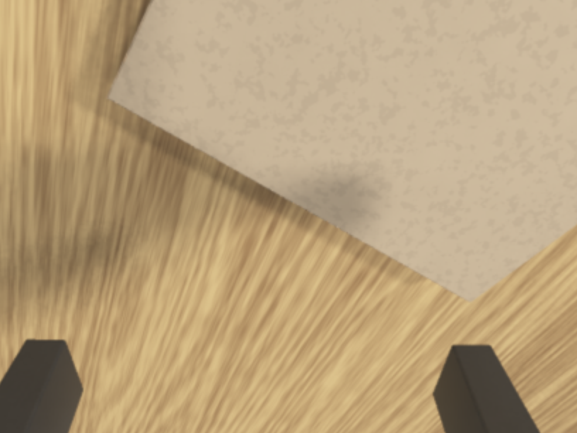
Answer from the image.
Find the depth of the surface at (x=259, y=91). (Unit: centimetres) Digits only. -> 16.7
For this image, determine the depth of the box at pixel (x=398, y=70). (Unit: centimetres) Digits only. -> 16.3
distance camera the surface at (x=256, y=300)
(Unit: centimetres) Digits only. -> 26.7
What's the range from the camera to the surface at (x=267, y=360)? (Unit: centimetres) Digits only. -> 30.0
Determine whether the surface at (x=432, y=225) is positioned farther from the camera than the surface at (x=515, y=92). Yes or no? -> yes
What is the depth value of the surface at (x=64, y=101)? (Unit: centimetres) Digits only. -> 19.5
